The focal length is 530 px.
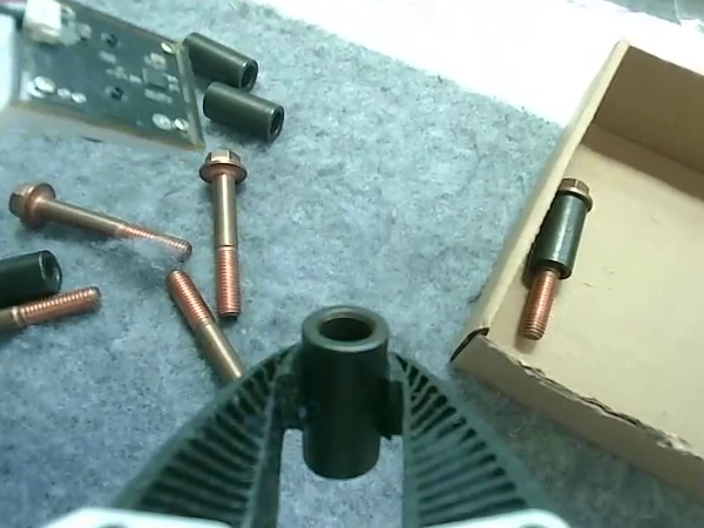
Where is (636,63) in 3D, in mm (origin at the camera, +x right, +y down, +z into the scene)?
(126, -88, 230)

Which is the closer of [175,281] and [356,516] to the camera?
[356,516]

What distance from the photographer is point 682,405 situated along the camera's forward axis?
0.21 metres

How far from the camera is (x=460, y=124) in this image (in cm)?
26.6

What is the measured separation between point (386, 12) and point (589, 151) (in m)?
0.14

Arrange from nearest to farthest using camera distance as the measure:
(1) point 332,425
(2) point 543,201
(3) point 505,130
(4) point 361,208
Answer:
1. (1) point 332,425
2. (2) point 543,201
3. (4) point 361,208
4. (3) point 505,130

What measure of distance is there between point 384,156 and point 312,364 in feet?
0.53

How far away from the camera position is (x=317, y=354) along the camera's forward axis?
112 millimetres

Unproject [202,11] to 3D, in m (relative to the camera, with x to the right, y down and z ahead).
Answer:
(-0.081, -0.136, 0.290)

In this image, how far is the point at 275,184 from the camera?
0.812ft

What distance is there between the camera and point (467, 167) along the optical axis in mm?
255

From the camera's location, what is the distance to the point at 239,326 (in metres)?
0.22

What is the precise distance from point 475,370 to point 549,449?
0.139 feet

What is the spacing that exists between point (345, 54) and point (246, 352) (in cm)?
16.6

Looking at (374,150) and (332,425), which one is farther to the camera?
(374,150)

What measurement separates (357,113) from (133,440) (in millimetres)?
177

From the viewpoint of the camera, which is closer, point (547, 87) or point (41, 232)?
point (41, 232)

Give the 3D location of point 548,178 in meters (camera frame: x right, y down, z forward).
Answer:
(0.073, -0.032, 0.195)

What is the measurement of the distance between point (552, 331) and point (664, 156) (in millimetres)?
115

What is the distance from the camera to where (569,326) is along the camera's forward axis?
0.732 feet

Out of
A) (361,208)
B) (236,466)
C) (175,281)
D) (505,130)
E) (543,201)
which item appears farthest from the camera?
(505,130)

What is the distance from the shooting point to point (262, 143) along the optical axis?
0.26 meters

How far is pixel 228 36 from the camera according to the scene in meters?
0.28
